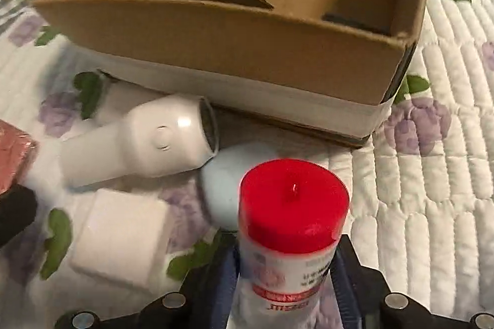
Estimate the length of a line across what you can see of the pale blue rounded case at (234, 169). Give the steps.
Actual size ~ 5.2 cm
Endpoints: (208, 217), (250, 142)
Size in the image = sqrt((250 - 208)**2 + (217 - 142)**2) = 86 px
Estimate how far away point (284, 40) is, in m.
0.106
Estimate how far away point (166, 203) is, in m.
0.175
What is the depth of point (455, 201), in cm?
15.3
